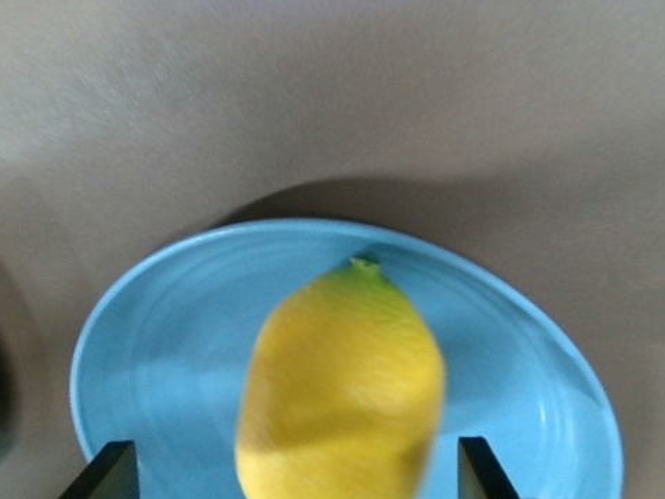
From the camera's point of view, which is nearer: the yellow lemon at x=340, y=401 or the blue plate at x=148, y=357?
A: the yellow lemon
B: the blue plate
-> A
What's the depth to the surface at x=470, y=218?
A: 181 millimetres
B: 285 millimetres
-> A
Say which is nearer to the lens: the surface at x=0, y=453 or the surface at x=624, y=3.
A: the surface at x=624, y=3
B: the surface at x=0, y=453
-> A
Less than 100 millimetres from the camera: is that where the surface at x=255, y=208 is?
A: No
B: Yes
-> A
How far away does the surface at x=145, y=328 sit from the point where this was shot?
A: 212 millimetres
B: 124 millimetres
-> A
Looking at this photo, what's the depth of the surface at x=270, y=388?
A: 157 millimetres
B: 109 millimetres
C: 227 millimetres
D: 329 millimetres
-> A
